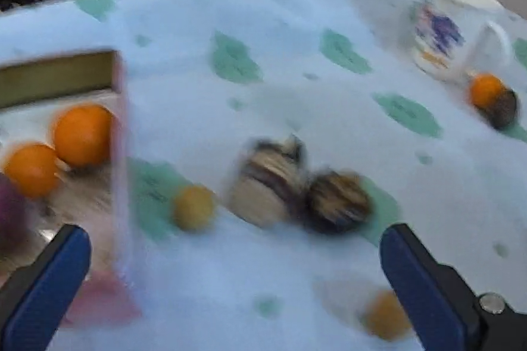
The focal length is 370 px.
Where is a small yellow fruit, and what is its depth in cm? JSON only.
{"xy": [193, 208], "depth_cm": 19.2}
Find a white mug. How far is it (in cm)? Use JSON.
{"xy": [454, 31], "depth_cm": 31.2}
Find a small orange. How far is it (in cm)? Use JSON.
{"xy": [486, 89], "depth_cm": 29.4}
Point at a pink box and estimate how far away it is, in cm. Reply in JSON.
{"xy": [123, 171], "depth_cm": 17.6}
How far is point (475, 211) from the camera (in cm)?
20.9
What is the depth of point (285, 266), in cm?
18.4
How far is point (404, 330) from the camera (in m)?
0.140
